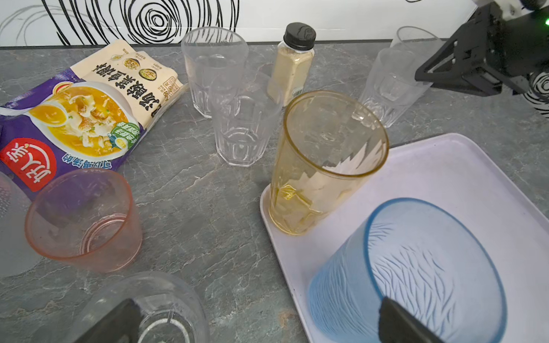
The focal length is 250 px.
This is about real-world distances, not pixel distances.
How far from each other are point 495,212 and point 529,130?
250mm

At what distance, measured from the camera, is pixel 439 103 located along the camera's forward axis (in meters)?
0.49

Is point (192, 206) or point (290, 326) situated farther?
point (192, 206)

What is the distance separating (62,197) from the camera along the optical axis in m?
0.21

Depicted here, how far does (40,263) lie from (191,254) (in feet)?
0.47

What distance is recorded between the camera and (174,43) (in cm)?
47.0

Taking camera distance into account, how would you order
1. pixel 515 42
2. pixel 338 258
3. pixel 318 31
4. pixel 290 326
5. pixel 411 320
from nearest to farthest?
pixel 411 320 < pixel 338 258 < pixel 290 326 < pixel 515 42 < pixel 318 31

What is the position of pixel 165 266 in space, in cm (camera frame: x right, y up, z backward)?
(-11.2, -9.1, -25.0)

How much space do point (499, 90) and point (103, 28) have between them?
1.959ft

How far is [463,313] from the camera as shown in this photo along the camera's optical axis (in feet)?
0.54

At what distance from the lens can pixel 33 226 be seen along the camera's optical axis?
0.587 ft

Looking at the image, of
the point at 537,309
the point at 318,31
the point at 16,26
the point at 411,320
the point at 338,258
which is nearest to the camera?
the point at 411,320

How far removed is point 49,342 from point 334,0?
641 mm

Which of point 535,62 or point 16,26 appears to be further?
point 16,26

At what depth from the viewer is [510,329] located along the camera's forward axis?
28.8 cm

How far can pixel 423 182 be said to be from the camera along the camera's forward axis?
375 millimetres

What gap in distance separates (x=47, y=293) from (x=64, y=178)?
4.17 inches

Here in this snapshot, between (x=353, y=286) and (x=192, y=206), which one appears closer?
(x=353, y=286)

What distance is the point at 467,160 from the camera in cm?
41.8

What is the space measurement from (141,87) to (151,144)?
0.07m

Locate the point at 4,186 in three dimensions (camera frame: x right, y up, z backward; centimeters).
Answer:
(-21.5, -1.1, -18.6)

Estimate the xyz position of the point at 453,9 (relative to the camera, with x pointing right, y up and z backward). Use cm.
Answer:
(42.9, 36.5, -62.2)

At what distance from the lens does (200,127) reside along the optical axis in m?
0.35
